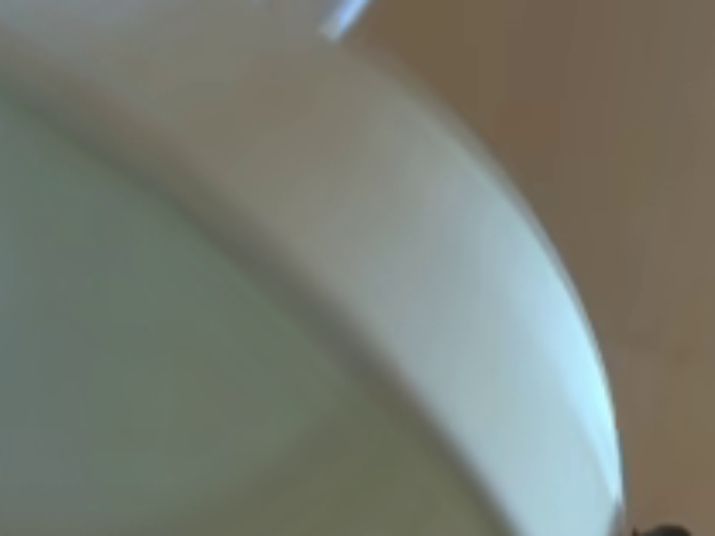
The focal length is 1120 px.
Please tell me the depth of point column 94, row 444 as seen from the camera. Measure in millimetres. Return JSON. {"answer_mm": 135}
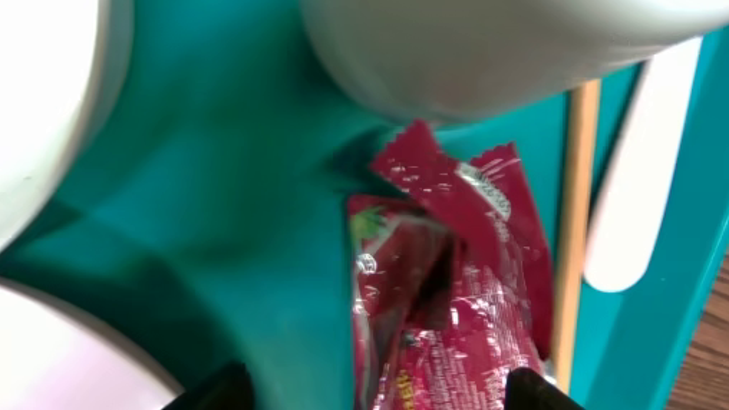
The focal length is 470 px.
Please tell me the depth of point column 152, row 35 as seen from the camera. Measure in millimetres. Return JSON. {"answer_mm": 120}
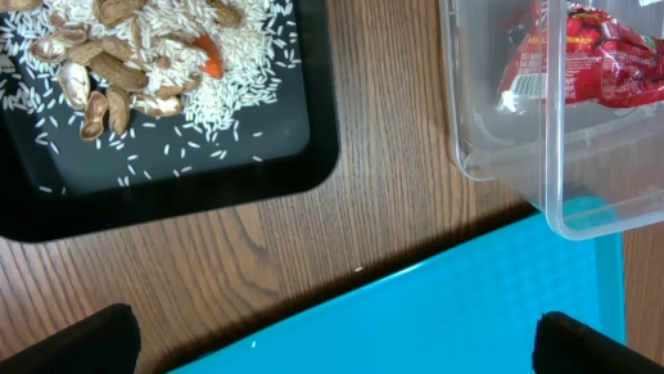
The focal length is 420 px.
Please tell me the depth of point column 659, row 107 as seen from the camera. Measure in millimetres. Return JSON. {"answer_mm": 320}
